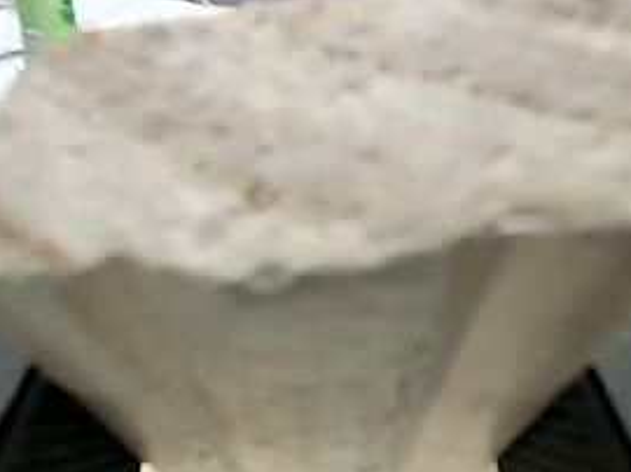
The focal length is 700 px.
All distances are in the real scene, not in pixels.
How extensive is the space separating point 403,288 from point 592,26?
23 mm

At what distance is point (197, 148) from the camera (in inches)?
1.93

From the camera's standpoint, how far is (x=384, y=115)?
4.8cm

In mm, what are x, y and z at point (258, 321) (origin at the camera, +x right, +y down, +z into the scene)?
(-4, 6, 48)

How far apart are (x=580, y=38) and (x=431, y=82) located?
0.036 ft

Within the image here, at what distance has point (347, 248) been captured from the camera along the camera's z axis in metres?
0.044

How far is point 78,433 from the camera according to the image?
0.234ft

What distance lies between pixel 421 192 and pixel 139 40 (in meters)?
0.026

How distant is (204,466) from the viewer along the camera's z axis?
79mm

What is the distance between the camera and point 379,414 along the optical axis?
0.204 ft

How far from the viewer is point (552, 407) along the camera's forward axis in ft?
0.236

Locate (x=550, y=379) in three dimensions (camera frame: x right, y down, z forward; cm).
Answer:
(2.0, 1.2, 6.2)

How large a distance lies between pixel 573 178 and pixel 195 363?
3.1 centimetres

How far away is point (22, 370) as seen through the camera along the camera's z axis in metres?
0.064

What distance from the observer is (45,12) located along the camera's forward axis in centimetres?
72.6

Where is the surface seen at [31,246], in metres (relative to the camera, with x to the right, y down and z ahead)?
(-0.019, 0.001, 0.047)
